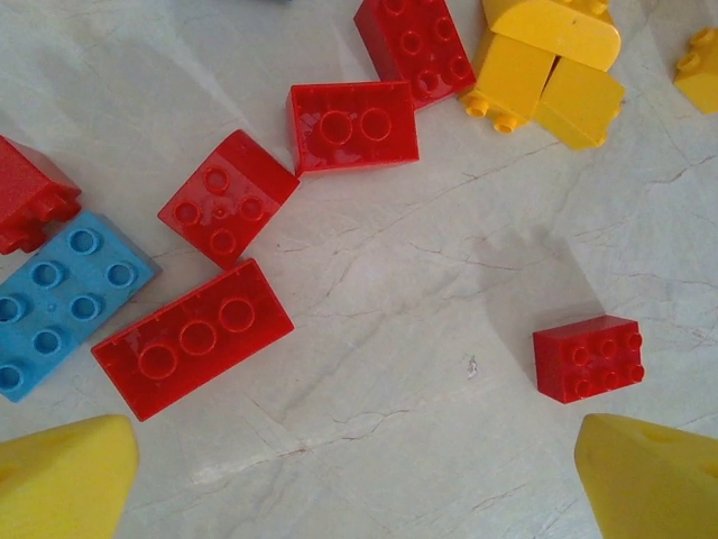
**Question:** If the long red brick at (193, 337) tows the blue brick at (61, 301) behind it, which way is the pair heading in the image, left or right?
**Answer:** right

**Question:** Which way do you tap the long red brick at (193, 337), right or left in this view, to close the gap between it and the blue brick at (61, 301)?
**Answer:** left

